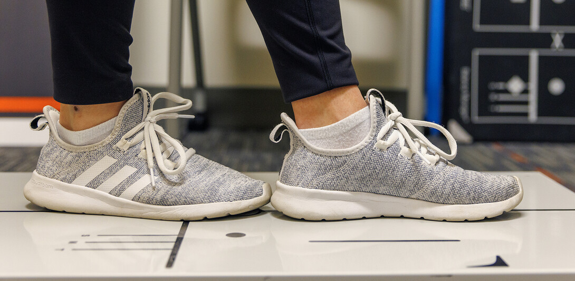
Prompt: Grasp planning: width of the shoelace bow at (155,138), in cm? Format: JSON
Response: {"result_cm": 7.8}

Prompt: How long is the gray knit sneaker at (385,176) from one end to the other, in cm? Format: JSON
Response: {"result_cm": 25.2}

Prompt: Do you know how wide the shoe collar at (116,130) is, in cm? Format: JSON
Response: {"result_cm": 6.7}

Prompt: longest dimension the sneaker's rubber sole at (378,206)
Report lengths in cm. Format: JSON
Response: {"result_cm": 25.5}

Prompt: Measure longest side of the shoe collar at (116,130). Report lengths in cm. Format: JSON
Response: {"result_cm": 13.2}

